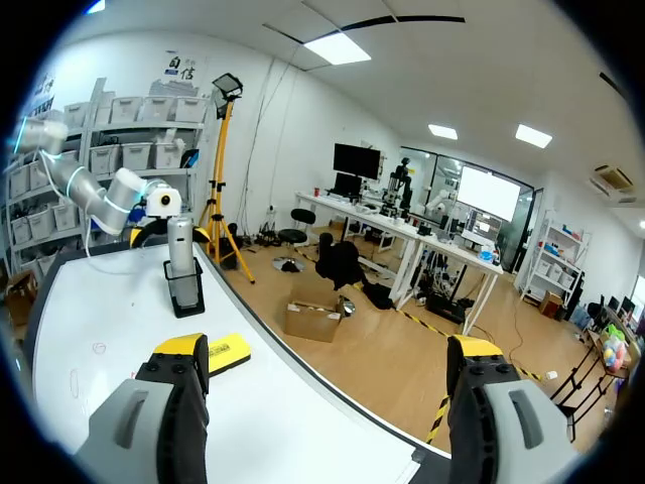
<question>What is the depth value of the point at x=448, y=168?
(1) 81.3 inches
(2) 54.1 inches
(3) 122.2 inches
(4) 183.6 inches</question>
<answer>4</answer>
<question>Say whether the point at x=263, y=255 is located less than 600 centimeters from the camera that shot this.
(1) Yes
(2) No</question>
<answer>1</answer>
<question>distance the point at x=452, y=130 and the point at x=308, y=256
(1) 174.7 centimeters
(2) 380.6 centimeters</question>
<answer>2</answer>
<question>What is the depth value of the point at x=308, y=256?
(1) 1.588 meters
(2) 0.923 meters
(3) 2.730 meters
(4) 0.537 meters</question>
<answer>3</answer>
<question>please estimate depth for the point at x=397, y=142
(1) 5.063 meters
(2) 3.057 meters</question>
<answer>1</answer>
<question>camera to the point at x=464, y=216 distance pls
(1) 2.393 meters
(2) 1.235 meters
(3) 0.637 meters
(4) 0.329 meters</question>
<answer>1</answer>
